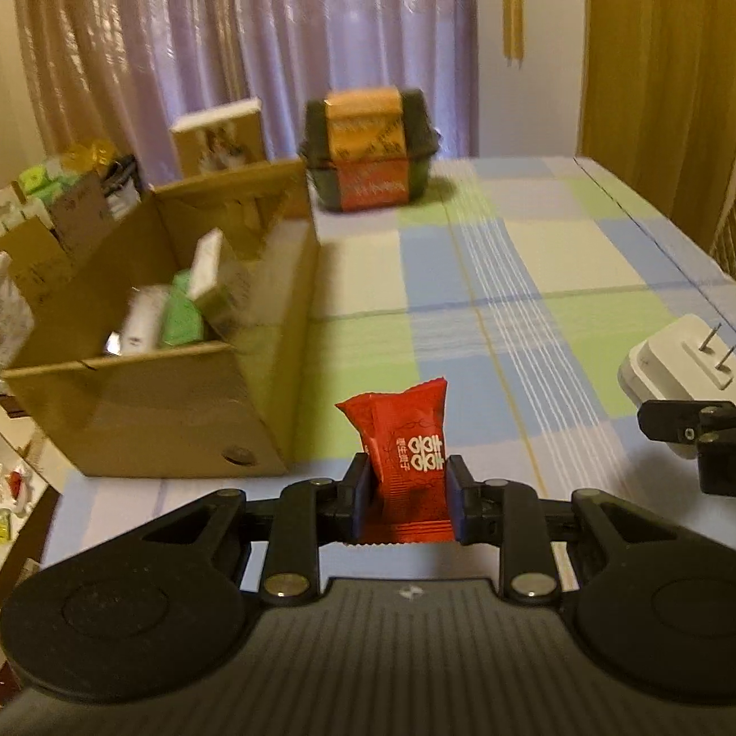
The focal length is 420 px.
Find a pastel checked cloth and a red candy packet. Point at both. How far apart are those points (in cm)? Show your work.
Pastel checked cloth: at (518, 285), depth ≈ 45.5 cm
Red candy packet: at (401, 428), depth ≈ 15.1 cm
Offset across the image ≈ 16.5 cm
Depth offset = 45.5 - 15.1 = 30.4 cm
Straight-line distance = √(offset across the image² + depth offset²) = √(16.5² + 30.4²) = 34.6 cm
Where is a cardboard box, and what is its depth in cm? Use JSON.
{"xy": [206, 410], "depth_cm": 23.7}
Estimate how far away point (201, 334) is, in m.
0.30
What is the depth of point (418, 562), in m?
0.24
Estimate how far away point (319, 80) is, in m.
1.29
